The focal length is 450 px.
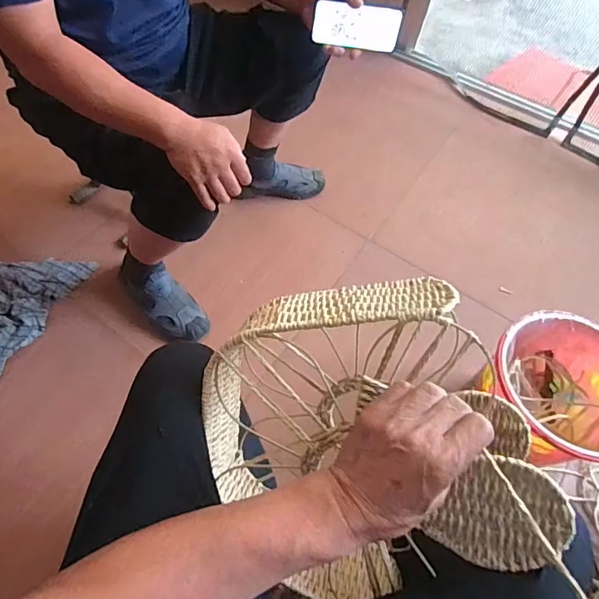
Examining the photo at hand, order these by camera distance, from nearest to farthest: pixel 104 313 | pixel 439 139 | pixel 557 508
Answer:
1. pixel 557 508
2. pixel 104 313
3. pixel 439 139

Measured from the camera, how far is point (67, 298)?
102.3 cm

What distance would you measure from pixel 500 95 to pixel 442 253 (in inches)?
28.58

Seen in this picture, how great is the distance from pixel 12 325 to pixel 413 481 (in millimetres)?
936

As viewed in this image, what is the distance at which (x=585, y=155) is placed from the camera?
1415 mm

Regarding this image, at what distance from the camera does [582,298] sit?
3.843 feet

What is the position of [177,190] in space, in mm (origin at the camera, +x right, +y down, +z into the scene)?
(-212, -190, 762)

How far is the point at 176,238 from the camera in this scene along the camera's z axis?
0.807m

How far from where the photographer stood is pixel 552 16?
206.5 cm

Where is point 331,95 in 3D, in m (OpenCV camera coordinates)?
(0.104, -0.685, 1.486)

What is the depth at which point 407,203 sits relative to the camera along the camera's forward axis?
1289mm

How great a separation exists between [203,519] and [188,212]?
0.550 m

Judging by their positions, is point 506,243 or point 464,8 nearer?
point 506,243

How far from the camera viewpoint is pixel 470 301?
1.160 meters

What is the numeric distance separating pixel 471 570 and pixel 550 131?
139.8 cm

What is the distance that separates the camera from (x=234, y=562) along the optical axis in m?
0.349

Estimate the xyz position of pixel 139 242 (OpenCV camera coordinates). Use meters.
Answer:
(-0.327, -0.117, 0.894)

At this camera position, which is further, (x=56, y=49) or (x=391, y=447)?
(x=56, y=49)

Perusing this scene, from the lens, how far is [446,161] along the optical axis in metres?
1.372

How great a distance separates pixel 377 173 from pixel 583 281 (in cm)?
60.0

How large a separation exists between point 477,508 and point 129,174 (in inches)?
27.01

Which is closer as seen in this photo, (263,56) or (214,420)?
(214,420)

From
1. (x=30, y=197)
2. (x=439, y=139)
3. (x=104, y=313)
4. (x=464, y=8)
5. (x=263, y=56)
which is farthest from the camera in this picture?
(x=464, y=8)
